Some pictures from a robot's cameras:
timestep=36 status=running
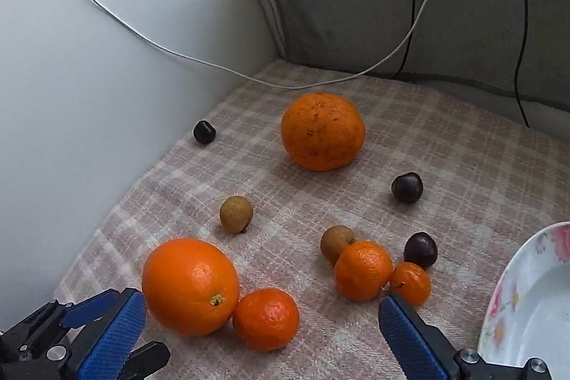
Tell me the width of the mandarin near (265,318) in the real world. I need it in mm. 40 mm
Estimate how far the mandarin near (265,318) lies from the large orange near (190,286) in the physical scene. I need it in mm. 46 mm
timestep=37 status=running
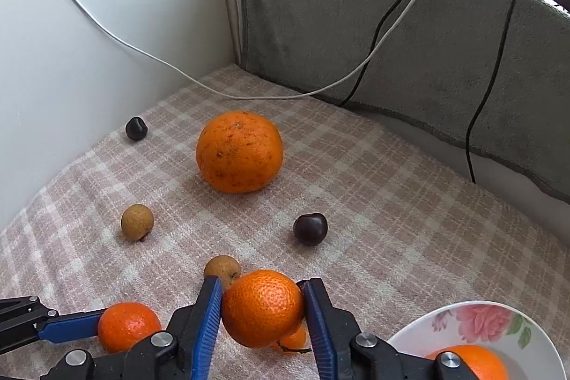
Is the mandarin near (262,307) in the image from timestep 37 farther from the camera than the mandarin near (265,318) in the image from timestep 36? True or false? False
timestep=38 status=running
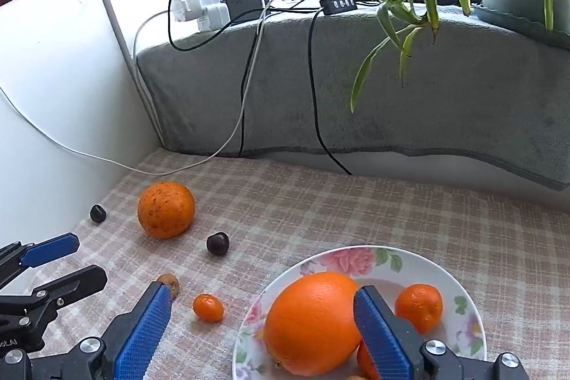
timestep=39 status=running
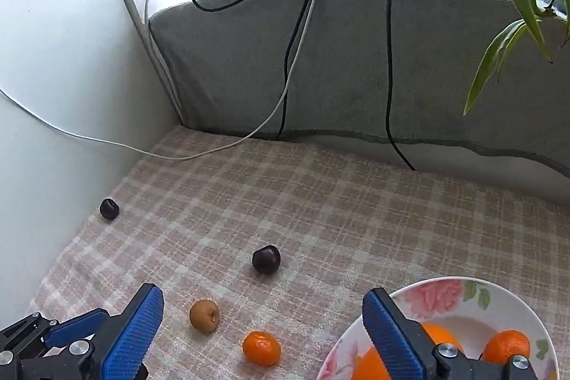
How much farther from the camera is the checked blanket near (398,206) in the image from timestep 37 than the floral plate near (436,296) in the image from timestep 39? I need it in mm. 56 mm
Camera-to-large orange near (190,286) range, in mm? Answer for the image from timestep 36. 156 mm
